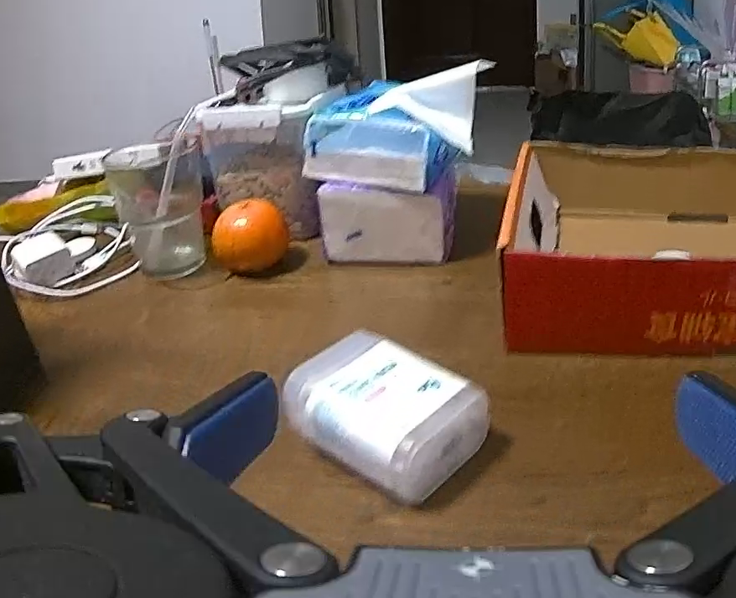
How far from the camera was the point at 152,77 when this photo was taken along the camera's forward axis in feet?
8.944

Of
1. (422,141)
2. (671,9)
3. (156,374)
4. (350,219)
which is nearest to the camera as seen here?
(156,374)

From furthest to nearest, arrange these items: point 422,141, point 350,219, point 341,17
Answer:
point 341,17, point 350,219, point 422,141

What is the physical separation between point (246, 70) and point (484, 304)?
0.310 meters

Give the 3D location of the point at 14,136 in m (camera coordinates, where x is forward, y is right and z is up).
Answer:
(3.054, -2.036, 0.827)

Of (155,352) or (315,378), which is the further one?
(155,352)

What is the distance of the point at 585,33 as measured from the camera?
2.695 metres

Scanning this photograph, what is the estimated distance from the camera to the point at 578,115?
1462mm

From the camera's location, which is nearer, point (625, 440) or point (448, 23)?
point (625, 440)

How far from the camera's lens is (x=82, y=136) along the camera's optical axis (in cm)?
295.9

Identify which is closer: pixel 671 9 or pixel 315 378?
pixel 315 378

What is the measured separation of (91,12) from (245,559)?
320.9 centimetres

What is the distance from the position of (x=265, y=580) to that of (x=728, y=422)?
0.091 meters

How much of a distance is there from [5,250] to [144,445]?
0.545 metres

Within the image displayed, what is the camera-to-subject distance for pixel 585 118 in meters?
1.460

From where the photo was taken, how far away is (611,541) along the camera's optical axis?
24.5 centimetres

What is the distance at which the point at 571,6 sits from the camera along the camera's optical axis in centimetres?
407.8

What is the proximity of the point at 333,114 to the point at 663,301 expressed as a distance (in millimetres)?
275

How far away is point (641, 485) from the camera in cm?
26.9

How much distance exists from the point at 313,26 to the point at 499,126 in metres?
1.244

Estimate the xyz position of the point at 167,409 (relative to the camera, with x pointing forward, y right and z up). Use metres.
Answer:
(0.364, -0.123, -0.068)

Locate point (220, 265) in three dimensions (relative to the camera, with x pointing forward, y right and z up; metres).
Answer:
(0.530, -0.127, 0.026)

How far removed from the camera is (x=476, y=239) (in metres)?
0.525
